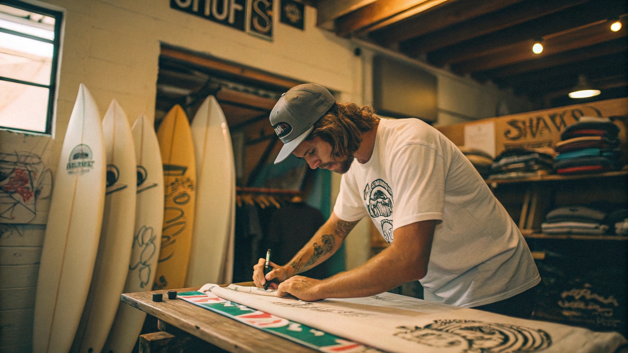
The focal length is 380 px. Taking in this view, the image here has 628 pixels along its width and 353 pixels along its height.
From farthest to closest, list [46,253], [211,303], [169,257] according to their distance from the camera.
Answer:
[169,257], [46,253], [211,303]

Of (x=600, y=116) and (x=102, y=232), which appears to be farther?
(x=600, y=116)

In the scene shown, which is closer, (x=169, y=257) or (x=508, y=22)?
(x=169, y=257)

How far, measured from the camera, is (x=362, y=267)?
110cm

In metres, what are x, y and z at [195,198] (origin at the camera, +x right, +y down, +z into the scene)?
(-0.81, 0.15, 2.63)

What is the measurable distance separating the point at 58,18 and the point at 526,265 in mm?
2786

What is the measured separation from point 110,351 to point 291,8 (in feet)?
9.25

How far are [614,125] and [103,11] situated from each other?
351cm

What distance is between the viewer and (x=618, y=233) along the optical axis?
260 centimetres

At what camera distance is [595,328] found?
104 inches

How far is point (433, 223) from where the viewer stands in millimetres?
1046

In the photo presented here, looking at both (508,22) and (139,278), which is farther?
(508,22)

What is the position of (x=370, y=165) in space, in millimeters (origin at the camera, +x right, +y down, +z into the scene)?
(207, -39, 1402)

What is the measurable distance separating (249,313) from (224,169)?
1.86m

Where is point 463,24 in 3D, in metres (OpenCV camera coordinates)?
(1.38, -1.40, 3.53)

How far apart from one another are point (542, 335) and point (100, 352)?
2.24 metres

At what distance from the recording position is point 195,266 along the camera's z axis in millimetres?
2520

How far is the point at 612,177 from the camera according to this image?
291 cm

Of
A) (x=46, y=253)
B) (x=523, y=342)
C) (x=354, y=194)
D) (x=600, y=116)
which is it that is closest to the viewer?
(x=523, y=342)

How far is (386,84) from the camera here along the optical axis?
3752 millimetres

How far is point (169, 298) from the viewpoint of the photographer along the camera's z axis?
121 centimetres

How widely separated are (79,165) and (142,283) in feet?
2.51

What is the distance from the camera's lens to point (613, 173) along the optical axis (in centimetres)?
261
